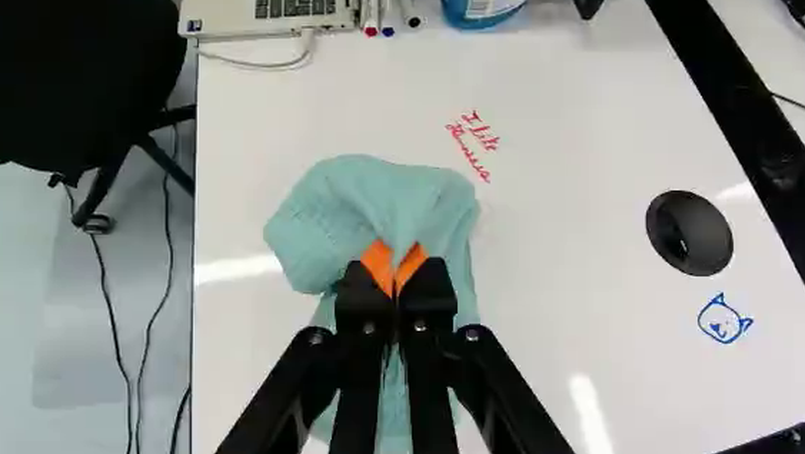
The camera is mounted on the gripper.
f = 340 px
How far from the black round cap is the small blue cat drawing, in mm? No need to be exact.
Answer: ~84 mm
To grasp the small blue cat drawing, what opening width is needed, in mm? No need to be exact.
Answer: ~41 mm
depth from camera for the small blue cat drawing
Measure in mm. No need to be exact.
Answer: ~320 mm
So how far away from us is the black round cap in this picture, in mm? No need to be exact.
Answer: ~350 mm
